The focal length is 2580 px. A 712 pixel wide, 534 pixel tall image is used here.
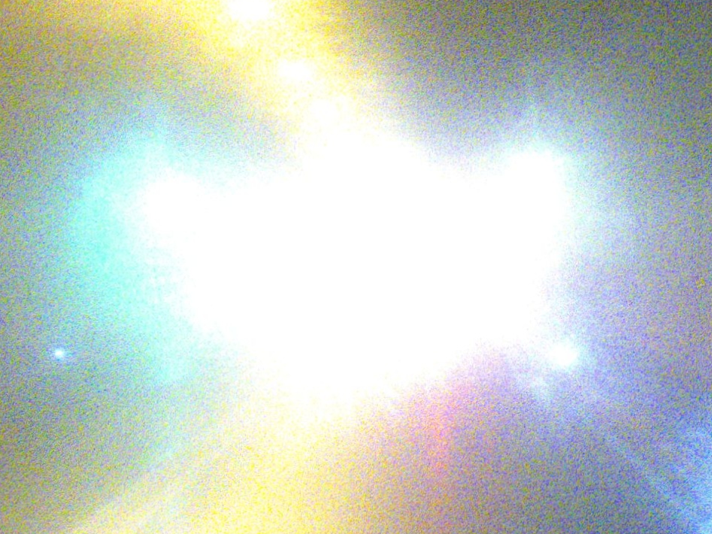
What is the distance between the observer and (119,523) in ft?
51.8

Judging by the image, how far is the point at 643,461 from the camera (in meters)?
21.7

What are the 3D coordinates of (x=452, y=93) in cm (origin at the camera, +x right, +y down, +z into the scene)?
(190, -340, 5081)

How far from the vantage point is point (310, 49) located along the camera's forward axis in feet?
127

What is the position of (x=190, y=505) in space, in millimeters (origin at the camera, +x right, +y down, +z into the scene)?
(-1111, 1586, 17310)

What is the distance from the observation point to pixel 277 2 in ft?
109

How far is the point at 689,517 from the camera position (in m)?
17.0

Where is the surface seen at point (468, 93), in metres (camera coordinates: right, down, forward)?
(2.23, -3.39, 50.83)

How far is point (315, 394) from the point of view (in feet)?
107

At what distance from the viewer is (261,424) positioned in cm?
2610

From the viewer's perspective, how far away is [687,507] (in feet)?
57.7

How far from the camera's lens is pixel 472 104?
50780mm
